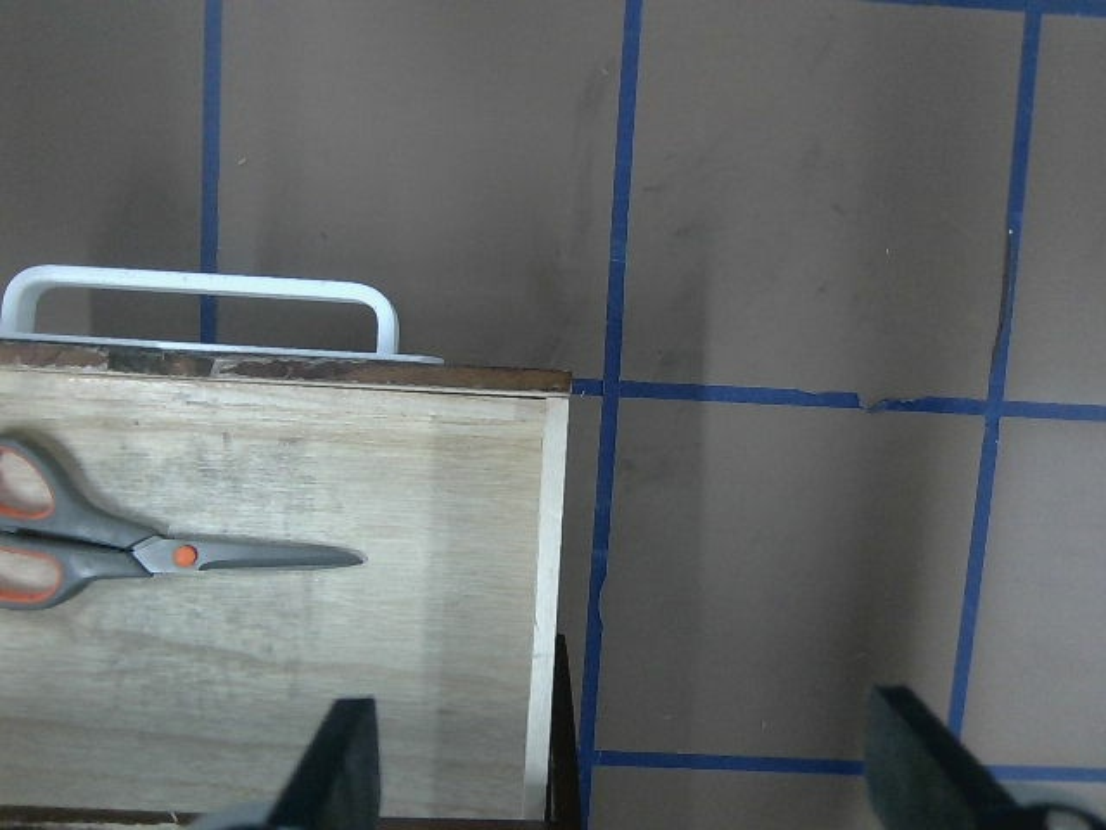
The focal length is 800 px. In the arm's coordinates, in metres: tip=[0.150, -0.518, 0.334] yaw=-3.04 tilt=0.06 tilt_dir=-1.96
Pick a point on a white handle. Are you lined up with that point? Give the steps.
White handle: pixel (37, 280)
Going straight down, the gripper lands at: (566, 482)
Offset right in the picture ≈ -0.232 m
Offset up in the picture ≈ 0.112 m
Picture right, in the arm's axes = (cos(yaw), sin(yaw)) = (cos(-3.04), sin(-3.04)) = (-0.995, -0.101)
Picture up, in the arm's axes = (-sin(yaw), cos(yaw)) = (0.101, -0.995)
Move = offset right × picture right + offset up × picture up = -0.232 × (-0.995, -0.101) + 0.112 × (0.101, -0.995) = (0.242, -0.088) m
Goal = tip + move = (0.150, -0.518) + (0.242, -0.088) = (0.392, -0.606) m
Distance to move = √(0.242² + (-0.088)²) = 0.258 m
Lined up (within 0.02 m)? 0.258 ≥ 0.02, so no
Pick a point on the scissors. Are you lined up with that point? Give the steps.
Scissors: pixel (63, 543)
Going straight down, the gripper lands at: (566, 482)
Offset right in the picture ≈ -0.238 m
Offset up in the picture ≈ -0.007 m
Picture right, in the arm's axes = (cos(yaw), sin(yaw)) = (cos(-3.04), sin(-3.04)) = (-0.995, -0.101)
Picture up, in the arm's axes = (-sin(yaw), cos(yaw)) = (0.101, -0.995)
Move = offset right × picture right + offset up × picture up = -0.238 × (-0.995, -0.101) + (-0.007) × (0.101, -0.995) = (0.236, 0.031) m
Goal = tip + move = (0.150, -0.518) + (0.236, 0.031) = (0.386, -0.487) m
Distance to move = √(0.236² + 0.031²) = 0.238 m
Lined up (within 0.02 m)? 0.238 ≥ 0.02, so no
